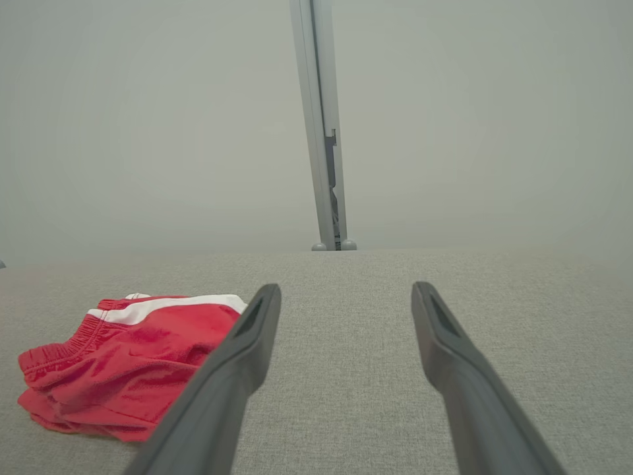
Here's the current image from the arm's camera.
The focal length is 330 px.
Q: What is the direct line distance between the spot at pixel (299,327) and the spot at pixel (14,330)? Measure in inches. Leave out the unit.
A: 13.4
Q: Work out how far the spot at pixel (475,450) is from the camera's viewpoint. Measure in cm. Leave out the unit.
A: 5.7
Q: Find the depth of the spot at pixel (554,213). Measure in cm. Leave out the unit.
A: 70.2
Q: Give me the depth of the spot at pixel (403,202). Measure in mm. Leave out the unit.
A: 757
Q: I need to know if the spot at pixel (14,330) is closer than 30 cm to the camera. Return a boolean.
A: false
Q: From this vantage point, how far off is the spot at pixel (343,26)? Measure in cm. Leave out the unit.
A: 63.1
